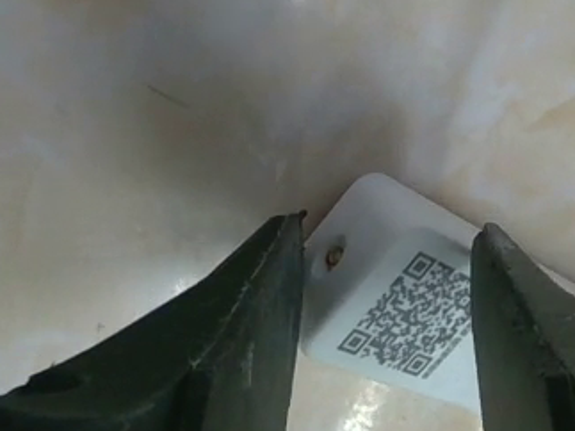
The surface at (157,364) vs the QR sticker at (410,312), which is nearer the lens? surface at (157,364)
Between the surface at (558,191) and the surface at (470,107), which is nearer the lens? surface at (470,107)
Does the surface at (511,309) or the surface at (123,292) sit farther from the camera? surface at (123,292)
